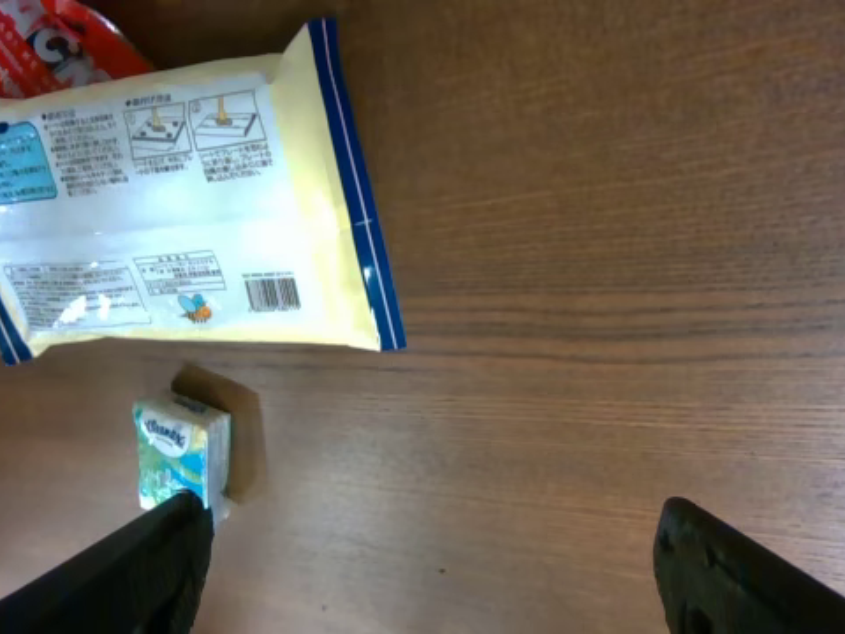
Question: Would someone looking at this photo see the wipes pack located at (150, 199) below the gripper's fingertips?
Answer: no

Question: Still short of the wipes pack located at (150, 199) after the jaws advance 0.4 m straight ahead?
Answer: no

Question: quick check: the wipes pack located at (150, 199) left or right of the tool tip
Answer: left

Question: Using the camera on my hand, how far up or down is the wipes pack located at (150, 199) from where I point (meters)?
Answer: up: 0.015 m

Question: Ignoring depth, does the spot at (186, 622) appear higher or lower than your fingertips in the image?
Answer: lower

